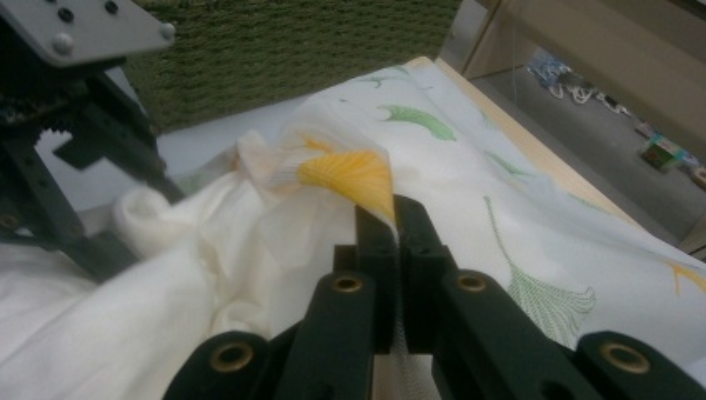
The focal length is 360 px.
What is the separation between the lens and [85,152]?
0.664 feet

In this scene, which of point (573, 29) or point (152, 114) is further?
point (573, 29)

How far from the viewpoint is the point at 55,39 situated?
13.8 centimetres

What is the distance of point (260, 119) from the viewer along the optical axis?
362 millimetres

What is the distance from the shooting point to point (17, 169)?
15.3 cm

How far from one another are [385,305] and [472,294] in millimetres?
20

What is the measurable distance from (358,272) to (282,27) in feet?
0.992

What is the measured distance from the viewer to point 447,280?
72mm

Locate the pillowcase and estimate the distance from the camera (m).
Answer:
[367, 177], 0.119 m

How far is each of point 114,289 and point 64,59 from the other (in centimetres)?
10.5

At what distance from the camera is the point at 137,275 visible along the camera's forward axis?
0.595ft

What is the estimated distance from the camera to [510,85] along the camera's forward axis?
1970 mm

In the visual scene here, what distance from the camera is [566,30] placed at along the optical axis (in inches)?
55.33

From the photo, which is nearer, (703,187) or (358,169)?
(358,169)

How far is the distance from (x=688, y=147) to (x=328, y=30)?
1.526 meters

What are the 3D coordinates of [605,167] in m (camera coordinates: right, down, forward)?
(1.206, -0.154, 1.714)

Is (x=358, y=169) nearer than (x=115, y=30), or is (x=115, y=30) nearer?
(x=358, y=169)

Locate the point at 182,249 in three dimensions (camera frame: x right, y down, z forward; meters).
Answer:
(-0.091, 0.026, 0.194)
